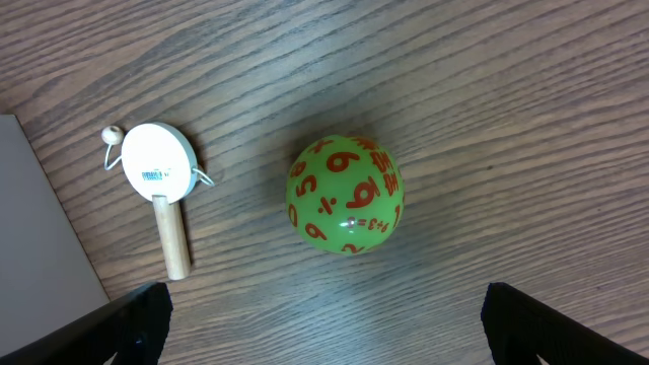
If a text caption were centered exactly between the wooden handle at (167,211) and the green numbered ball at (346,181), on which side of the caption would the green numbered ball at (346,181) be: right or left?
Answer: right
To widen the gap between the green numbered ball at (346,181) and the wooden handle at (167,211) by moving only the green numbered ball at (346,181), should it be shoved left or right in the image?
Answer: right
